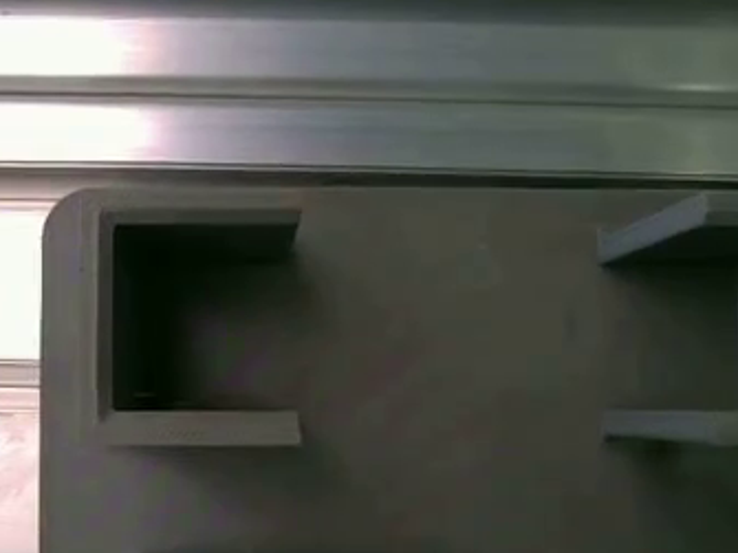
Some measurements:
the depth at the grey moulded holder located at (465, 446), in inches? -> 6.7 in.
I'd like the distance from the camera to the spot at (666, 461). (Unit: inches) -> 6.9 in.
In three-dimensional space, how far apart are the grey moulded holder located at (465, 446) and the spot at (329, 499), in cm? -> 2.8 cm.
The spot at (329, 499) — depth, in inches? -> 6.5 in.
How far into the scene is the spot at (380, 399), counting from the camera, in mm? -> 169 mm.
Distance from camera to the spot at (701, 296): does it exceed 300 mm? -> No.
